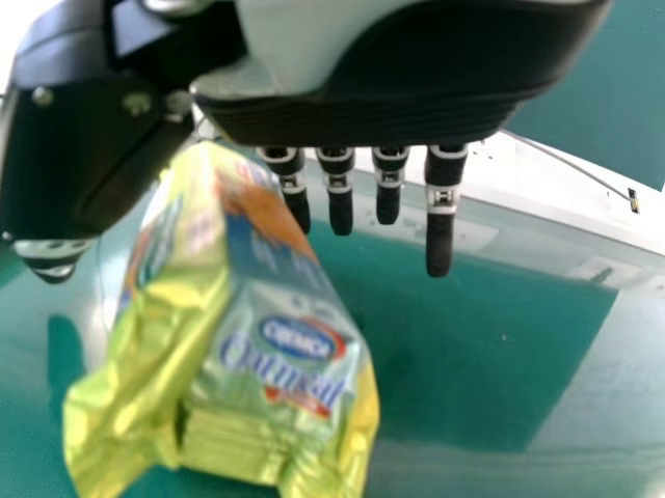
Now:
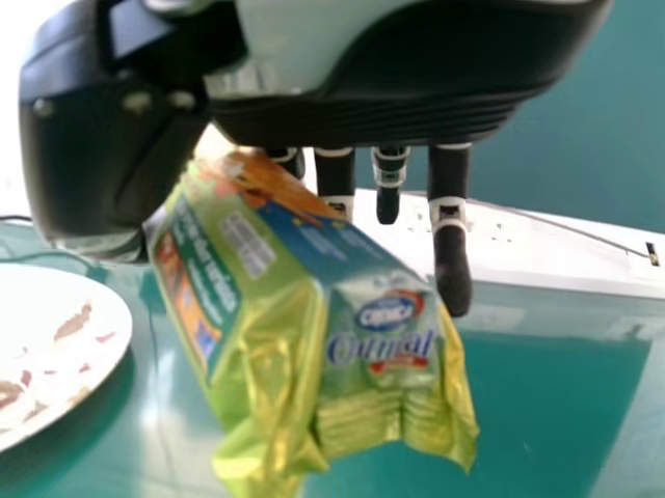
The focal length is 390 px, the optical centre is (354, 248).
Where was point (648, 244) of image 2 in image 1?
[631, 190]
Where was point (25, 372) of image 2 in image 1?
out of view
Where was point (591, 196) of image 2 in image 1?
[581, 131]
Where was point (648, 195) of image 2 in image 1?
[638, 142]
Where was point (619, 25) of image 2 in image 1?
out of view
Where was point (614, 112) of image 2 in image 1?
[616, 52]
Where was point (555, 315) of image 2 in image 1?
[532, 234]
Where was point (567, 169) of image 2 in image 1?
[561, 98]
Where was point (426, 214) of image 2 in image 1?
hidden
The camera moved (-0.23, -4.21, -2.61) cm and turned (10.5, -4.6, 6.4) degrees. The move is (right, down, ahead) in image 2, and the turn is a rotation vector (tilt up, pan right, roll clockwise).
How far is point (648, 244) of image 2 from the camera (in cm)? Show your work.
Same point in image 1: (631, 190)
Lens distortion: too large to triangulate
Depth by eye ~ 54.2 cm
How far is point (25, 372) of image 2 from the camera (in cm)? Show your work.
Same point in image 1: out of view, so can't triangulate
Depth by eye ~ 17.1 cm
